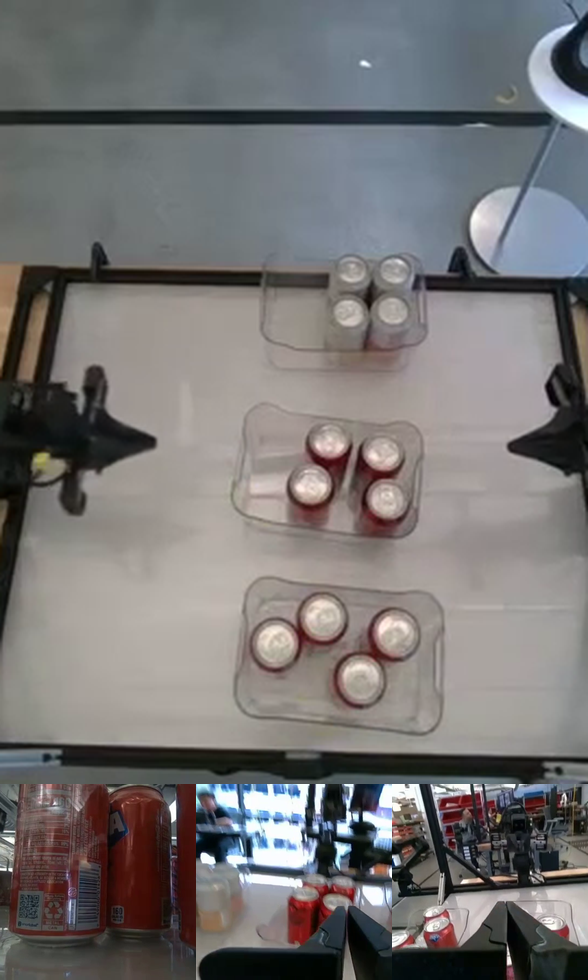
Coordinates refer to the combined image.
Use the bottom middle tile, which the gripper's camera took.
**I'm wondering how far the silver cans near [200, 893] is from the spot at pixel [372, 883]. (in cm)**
61.8 cm

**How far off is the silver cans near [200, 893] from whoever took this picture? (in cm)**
38.7 cm

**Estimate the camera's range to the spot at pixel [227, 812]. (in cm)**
264.9 cm

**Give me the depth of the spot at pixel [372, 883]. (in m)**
0.715 m

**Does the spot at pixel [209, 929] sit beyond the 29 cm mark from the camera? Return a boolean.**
true

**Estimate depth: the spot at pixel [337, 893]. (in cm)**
38.3 cm

